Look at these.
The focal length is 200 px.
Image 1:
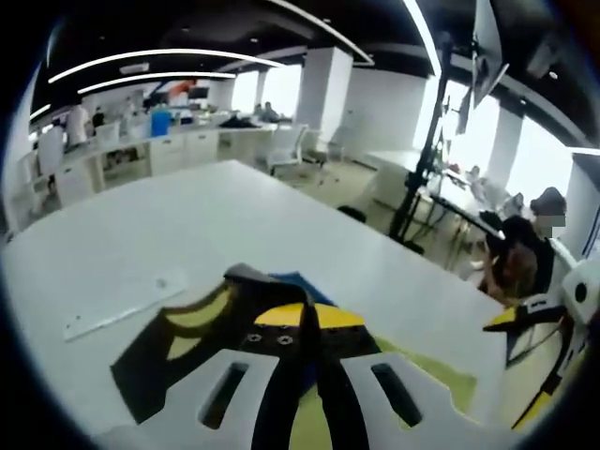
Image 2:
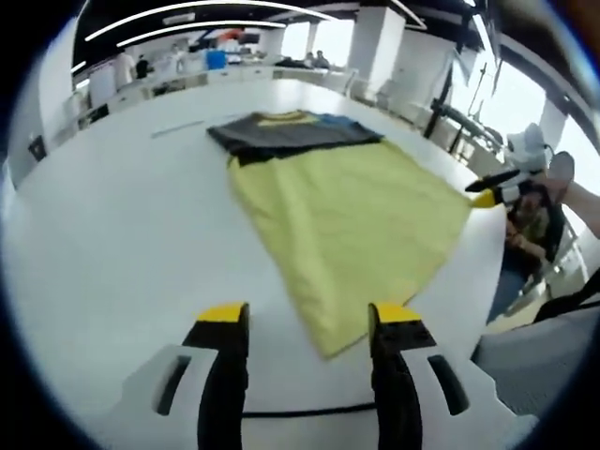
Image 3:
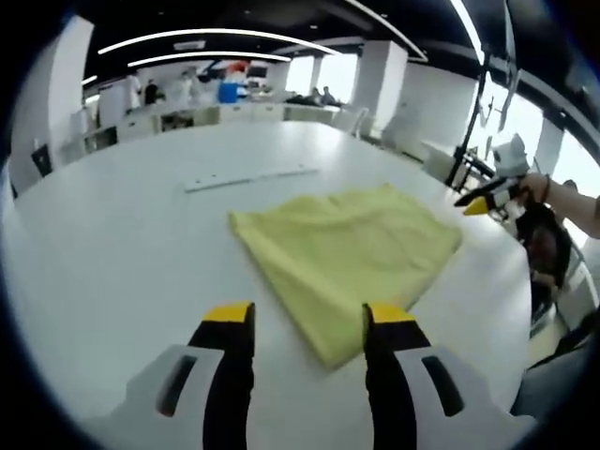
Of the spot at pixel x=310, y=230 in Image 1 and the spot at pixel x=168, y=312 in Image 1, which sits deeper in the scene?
The spot at pixel x=310, y=230 in Image 1
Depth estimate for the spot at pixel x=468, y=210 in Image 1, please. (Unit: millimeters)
Around 410 mm
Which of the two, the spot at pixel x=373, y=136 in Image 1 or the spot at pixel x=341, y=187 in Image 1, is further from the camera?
The spot at pixel x=373, y=136 in Image 1
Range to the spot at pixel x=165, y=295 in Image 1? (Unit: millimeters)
Around 233 mm
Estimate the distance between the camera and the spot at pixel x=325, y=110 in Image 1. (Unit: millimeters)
Around 3535 mm
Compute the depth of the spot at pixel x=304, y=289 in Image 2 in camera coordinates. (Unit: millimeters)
Around 139 mm
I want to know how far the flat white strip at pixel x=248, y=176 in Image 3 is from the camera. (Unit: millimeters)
Around 357 mm
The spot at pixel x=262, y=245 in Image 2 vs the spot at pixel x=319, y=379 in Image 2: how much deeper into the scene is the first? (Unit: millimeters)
Around 65 mm
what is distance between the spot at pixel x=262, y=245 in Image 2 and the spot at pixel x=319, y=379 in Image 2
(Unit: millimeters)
Around 111 mm
